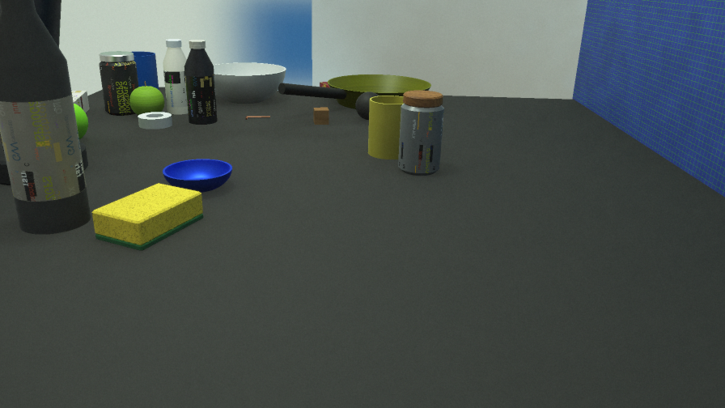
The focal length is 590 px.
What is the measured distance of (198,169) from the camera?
85.0cm

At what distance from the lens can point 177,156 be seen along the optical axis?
0.952 metres

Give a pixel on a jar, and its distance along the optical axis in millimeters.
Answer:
[421,132], 863 millimeters

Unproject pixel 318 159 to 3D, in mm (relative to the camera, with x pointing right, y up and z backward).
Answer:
(-71, 71, -955)

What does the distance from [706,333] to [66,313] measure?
1.834 ft

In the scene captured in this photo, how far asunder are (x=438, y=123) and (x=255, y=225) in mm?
323

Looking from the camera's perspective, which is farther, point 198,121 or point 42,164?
point 198,121

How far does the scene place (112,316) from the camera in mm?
516

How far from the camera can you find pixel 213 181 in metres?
0.781

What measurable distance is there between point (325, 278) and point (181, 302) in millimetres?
139

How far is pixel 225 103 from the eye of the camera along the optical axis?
133.3 centimetres

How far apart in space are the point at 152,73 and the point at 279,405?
46.49 inches

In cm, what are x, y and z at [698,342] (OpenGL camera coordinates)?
(28.6, -11.7, -50.3)

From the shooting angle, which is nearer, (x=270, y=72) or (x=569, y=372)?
(x=569, y=372)

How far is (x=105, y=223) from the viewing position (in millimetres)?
643

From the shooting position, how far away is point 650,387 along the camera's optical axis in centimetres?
44.6

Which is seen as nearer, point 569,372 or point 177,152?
point 569,372

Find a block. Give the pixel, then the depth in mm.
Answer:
[321, 116], 1165 mm

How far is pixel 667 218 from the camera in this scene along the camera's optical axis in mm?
759

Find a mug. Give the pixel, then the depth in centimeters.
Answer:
(384, 126), 94.8 centimeters
